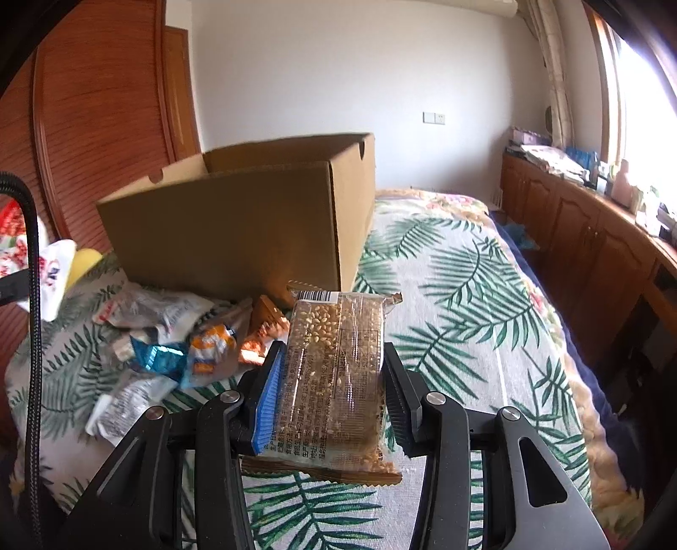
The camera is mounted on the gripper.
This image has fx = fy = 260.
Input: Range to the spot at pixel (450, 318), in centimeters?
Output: approximately 20.0 cm
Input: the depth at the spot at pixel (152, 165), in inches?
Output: approximately 36.1 in
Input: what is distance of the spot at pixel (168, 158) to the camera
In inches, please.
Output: approximately 39.6 in
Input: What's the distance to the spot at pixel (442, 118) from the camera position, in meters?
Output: approximately 1.532 m
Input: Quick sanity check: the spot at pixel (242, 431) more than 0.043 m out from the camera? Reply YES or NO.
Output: YES
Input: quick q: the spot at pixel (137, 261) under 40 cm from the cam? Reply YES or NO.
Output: YES
